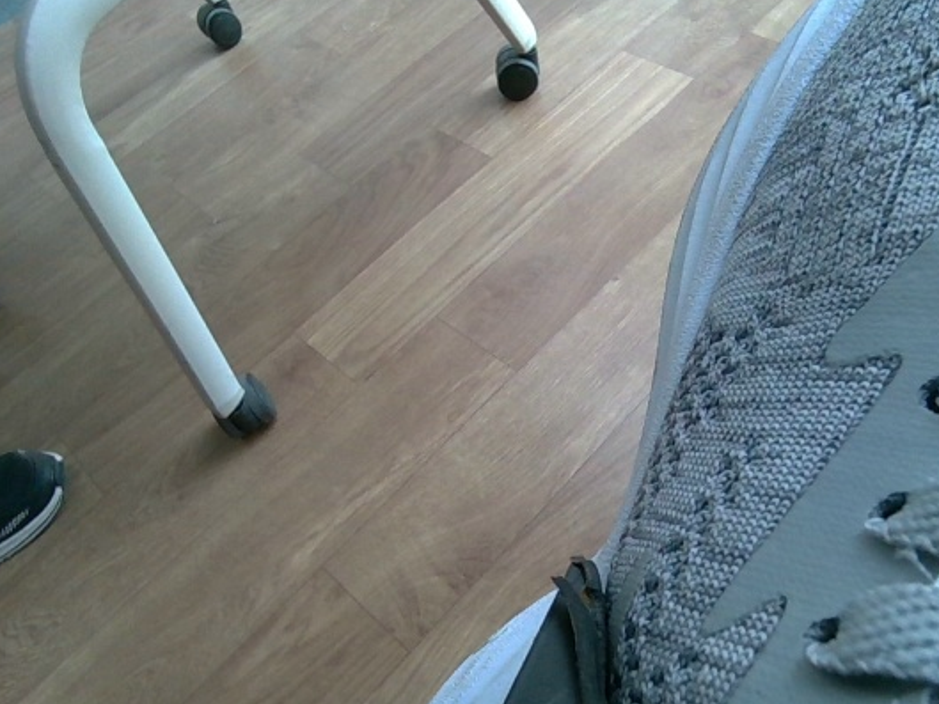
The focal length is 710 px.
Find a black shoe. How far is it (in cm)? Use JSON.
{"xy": [9, 500], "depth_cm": 64.7}
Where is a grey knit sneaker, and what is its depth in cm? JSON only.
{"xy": [773, 401], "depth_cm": 8.0}
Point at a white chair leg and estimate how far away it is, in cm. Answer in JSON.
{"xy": [121, 226], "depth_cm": 48.8}
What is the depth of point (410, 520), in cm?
62.3
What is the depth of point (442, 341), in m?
0.711
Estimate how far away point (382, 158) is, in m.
0.865
